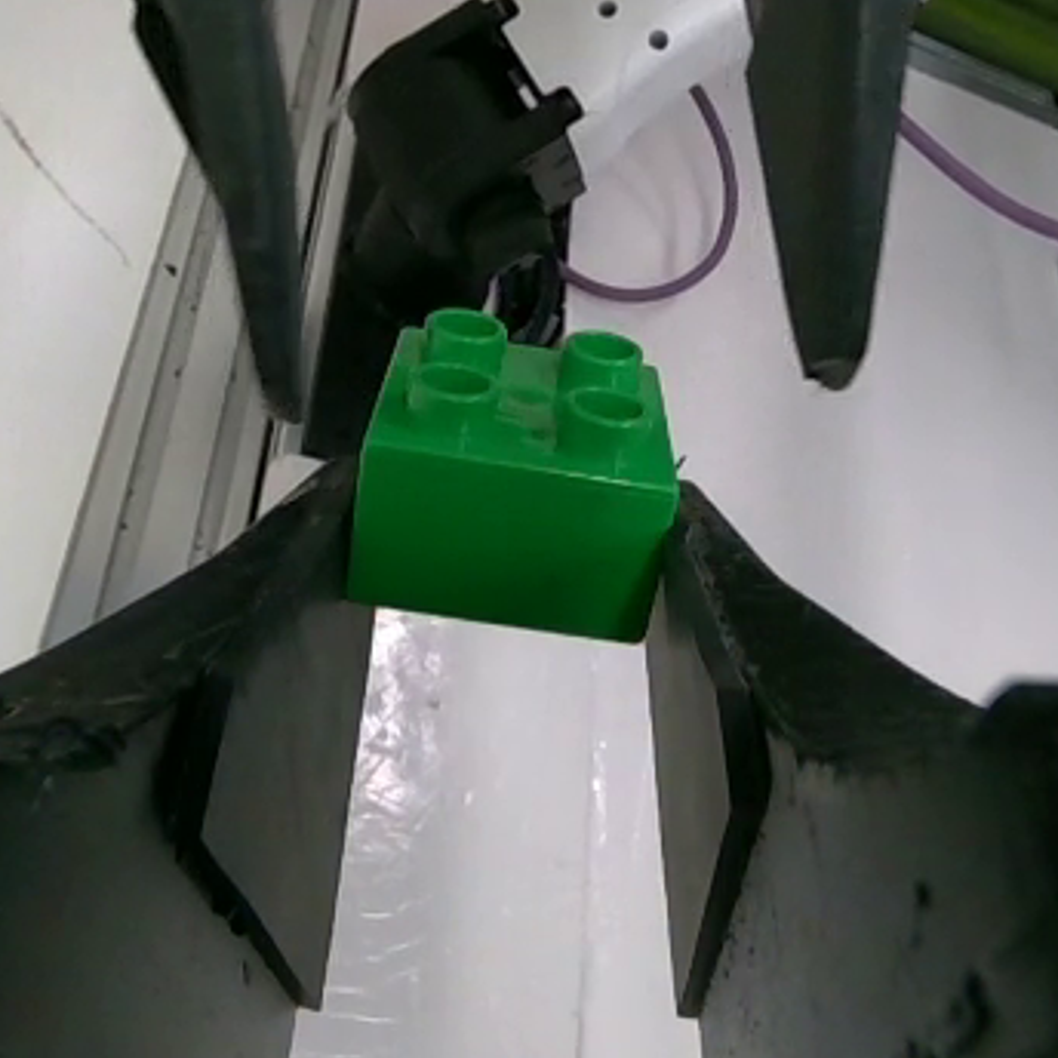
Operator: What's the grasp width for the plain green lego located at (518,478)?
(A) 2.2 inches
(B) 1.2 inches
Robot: (B)
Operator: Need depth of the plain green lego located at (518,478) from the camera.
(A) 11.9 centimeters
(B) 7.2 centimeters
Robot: (A)
